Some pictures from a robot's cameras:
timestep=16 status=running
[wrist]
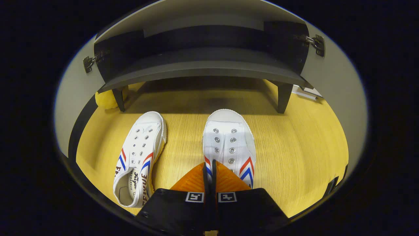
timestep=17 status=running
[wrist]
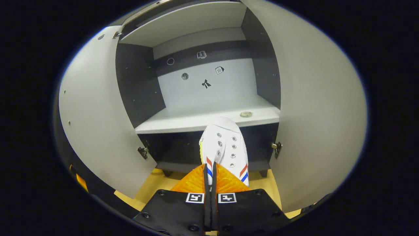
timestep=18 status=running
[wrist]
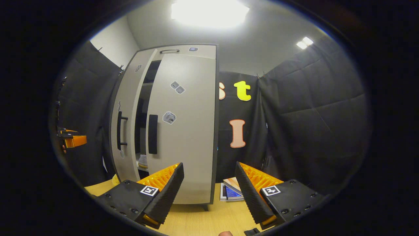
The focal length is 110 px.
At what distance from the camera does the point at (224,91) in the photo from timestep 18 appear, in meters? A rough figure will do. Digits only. 1.00
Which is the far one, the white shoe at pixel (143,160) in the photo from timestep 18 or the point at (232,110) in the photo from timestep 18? point at (232,110) in the photo from timestep 18
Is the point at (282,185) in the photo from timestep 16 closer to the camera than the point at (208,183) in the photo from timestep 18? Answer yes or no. yes
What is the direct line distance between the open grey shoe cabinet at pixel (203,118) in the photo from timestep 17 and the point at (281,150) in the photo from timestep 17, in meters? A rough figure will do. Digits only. 0.24
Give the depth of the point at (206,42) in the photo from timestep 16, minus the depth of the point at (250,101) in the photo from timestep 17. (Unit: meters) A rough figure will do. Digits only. -0.13
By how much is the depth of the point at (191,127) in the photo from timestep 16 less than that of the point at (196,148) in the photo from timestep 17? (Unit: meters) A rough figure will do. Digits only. 0.24
